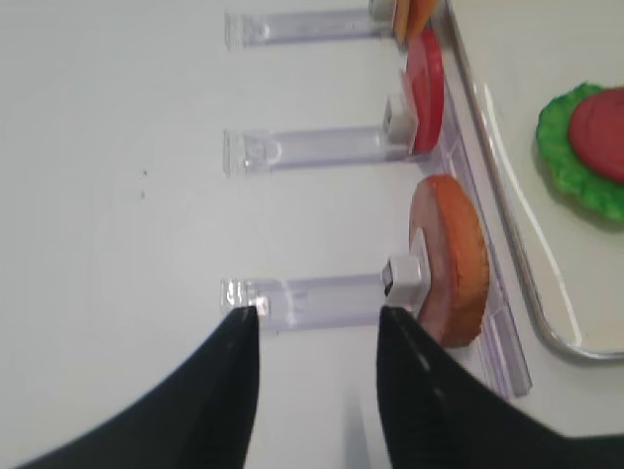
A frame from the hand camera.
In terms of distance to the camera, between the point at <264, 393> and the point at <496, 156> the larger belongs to the point at <496, 156>.
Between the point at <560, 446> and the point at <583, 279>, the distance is 30.1 cm.
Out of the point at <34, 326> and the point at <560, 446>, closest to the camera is the point at <560, 446>.
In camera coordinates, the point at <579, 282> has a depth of 32.6 cm.
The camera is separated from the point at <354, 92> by 40.6 cm.
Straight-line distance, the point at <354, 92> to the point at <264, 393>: 24.9 cm.
